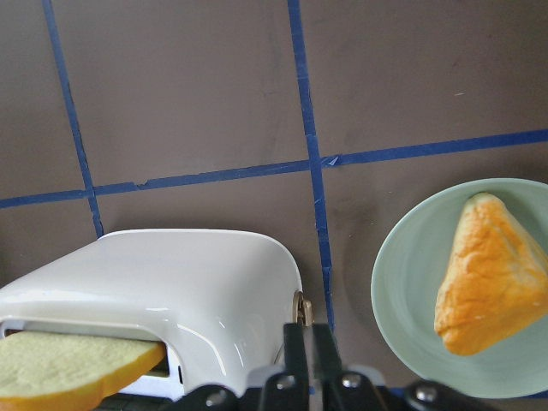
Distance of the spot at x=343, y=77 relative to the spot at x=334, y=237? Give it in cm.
roughly 14.6 cm
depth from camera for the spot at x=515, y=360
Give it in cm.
roughly 35.4 cm
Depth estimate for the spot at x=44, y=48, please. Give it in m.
roughly 0.398 m
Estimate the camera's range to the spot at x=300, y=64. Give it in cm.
roughly 34.7 cm
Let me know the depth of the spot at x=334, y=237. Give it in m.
roughly 0.377 m
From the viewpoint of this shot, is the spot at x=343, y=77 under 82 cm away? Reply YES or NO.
YES
